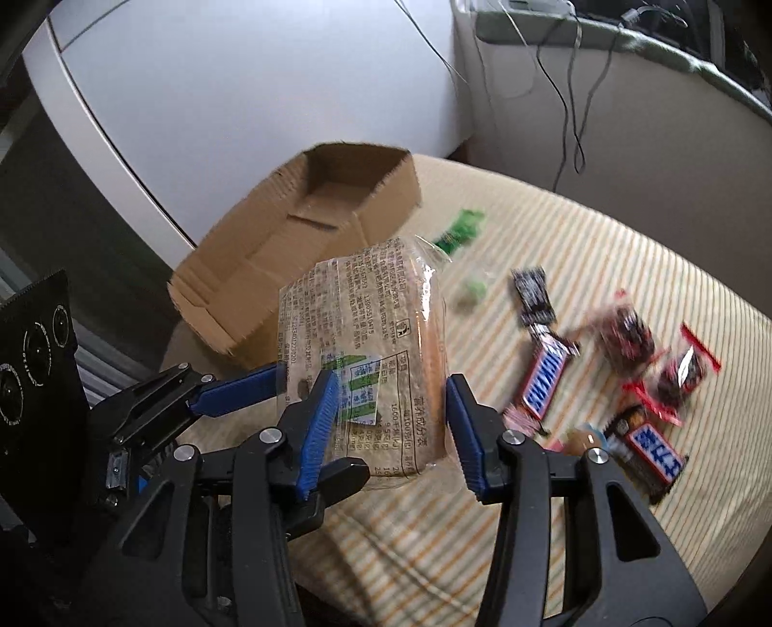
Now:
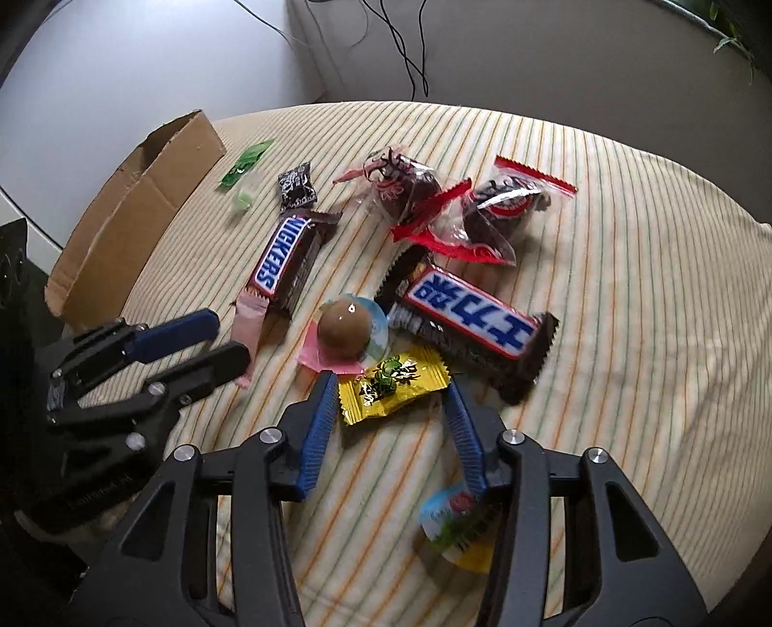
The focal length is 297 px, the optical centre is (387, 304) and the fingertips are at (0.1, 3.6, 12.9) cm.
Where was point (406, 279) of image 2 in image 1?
[625, 420]
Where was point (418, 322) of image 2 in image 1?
[630, 455]
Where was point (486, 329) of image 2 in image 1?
[662, 465]
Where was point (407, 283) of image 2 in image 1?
[627, 425]
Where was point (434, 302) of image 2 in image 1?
[643, 445]
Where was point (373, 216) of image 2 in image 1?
[600, 352]
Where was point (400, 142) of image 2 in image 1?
[612, 274]
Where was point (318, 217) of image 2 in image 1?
[564, 344]
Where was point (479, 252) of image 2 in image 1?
[668, 412]
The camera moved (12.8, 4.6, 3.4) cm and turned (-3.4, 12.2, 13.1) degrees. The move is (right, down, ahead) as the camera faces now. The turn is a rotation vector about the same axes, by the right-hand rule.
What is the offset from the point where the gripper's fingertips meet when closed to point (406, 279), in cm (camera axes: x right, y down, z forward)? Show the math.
Match in image 1: (625, 420)
Lens distortion: too large to triangulate
Depth by eye ≈ 13.8 cm
Right of the camera = (x − centre x) × depth / focal length = (406 − 387) × 13.8 / 297 = 0.9 cm
Down from the camera = (y − centre y) × depth / focal length = (279 − 304) × 13.8 / 297 = -1.2 cm
Offset = (right, down, depth) − fingertips = (0.9, -1.2, 13.8) − (0.1, 3.6, 12.9) = (0.8, -4.8, 0.9) cm
Is that point where the fingertips would close? no
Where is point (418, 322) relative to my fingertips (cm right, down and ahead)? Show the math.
Match in image 1: (630, 455)
Lens distortion: too large to triangulate
Depth by eye ≈ 12.4 cm
Right of the camera = (x − centre x) × depth / focal length = (418 − 387) × 12.4 / 297 = 1.3 cm
Down from the camera = (y − centre y) × depth / focal length = (322 − 304) × 12.4 / 297 = 0.8 cm
Offset = (right, down, depth) − fingertips = (1.3, 0.8, 12.4) − (0.1, 3.6, 12.9) = (1.2, -2.8, -0.5) cm
Is that point where the fingertips would close? no
